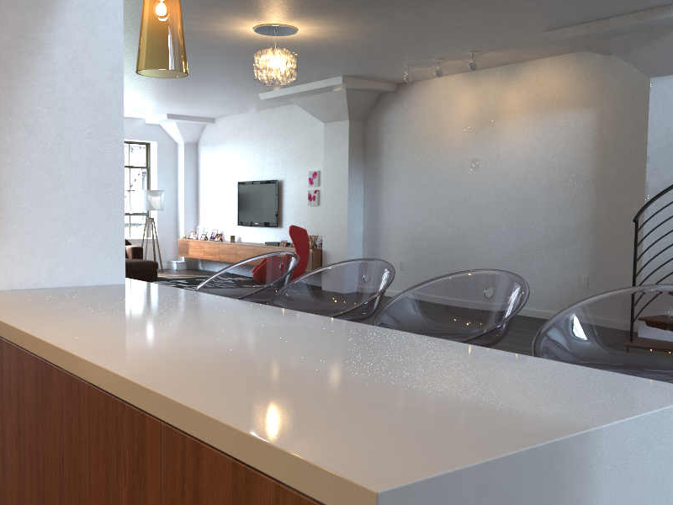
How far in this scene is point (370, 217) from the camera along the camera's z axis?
1104 centimetres

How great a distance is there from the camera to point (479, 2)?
6.40 meters

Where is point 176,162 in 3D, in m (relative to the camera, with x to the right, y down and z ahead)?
(-3.27, -1.84, 15.21)

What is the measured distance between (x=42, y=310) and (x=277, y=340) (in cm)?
99

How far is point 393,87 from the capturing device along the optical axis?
10470mm

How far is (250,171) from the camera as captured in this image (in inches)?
536

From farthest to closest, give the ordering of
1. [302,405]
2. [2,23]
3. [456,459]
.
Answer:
[2,23]
[302,405]
[456,459]

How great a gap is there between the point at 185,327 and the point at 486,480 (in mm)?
1318

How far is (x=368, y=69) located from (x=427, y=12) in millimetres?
2736

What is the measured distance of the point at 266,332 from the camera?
2.13m

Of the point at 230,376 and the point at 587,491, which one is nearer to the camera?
the point at 587,491

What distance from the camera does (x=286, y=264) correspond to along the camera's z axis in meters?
3.51

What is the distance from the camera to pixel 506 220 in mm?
9090

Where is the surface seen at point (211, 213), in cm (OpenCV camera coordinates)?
(-248, -77, 1477)

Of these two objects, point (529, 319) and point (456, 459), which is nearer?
point (456, 459)

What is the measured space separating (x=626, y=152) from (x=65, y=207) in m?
6.29

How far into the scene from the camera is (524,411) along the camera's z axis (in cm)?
131

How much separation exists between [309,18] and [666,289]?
18.1 feet

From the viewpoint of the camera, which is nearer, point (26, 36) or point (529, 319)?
point (26, 36)

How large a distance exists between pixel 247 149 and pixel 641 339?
12003 millimetres

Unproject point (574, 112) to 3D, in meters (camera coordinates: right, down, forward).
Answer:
(2.63, -1.55, 8.33)

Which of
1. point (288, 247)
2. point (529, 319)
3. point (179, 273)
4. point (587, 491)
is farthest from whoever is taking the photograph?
point (179, 273)

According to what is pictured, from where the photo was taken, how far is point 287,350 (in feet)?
6.08
